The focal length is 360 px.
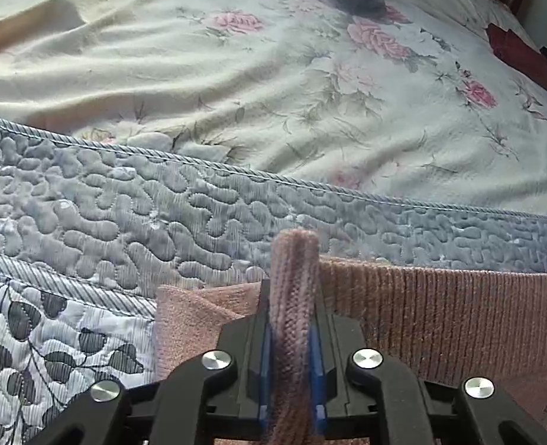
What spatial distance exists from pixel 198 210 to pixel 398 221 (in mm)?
226

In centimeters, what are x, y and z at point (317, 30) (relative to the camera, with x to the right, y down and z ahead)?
(8.2, -36.3, 61.8)

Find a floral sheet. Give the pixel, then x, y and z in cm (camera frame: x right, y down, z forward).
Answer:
[229, 59], at (-6.5, -23.4, 48.6)

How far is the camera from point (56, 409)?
18.8 centimetres

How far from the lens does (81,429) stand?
5.6cm

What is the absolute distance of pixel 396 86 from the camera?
0.58 metres

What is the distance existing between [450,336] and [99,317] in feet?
0.74

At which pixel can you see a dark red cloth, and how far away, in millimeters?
(519, 47), 940 millimeters

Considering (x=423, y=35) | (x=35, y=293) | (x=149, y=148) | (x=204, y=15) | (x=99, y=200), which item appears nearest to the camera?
(x=35, y=293)

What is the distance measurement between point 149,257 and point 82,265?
56 mm

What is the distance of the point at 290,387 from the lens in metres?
0.10

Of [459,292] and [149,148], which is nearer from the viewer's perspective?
[459,292]

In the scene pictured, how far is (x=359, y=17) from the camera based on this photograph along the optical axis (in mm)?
708

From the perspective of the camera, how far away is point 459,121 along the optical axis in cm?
56.5

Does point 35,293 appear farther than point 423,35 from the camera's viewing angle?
No

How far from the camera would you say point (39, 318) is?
0.22 m

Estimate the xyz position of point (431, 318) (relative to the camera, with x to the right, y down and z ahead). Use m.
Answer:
(0.069, 0.043, 0.147)

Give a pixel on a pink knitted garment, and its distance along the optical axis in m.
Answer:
(495,314), 0.146 m

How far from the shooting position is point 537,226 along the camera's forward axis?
436 mm

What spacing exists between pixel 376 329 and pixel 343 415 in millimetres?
80
